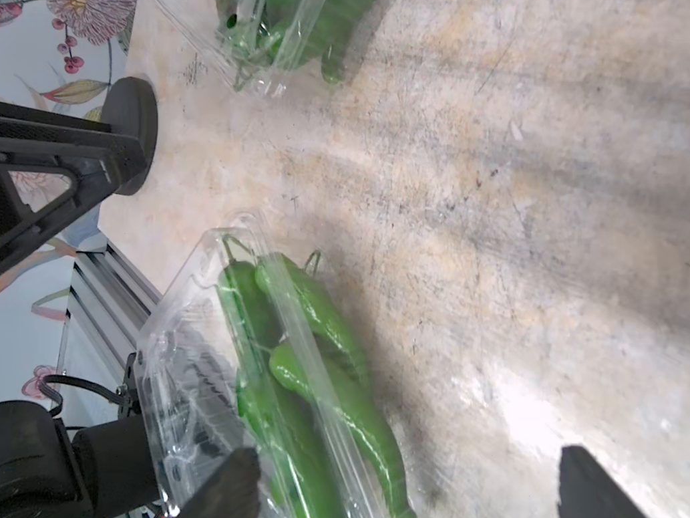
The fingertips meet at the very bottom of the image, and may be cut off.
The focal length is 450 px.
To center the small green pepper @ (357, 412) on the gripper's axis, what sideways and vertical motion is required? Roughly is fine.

2 cm to the left, then 7 cm down.

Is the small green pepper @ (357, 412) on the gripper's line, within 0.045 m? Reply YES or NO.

NO.

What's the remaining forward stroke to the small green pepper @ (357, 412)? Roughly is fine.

8 cm.

